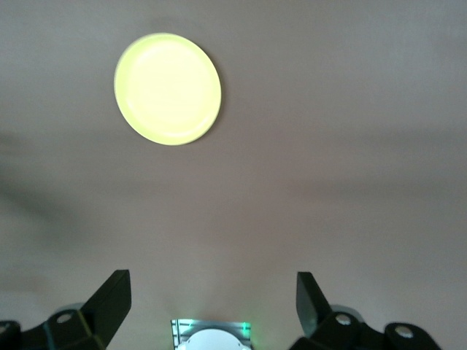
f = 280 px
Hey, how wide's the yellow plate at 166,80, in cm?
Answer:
roughly 18.9 cm
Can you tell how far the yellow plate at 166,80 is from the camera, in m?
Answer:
roughly 0.492 m
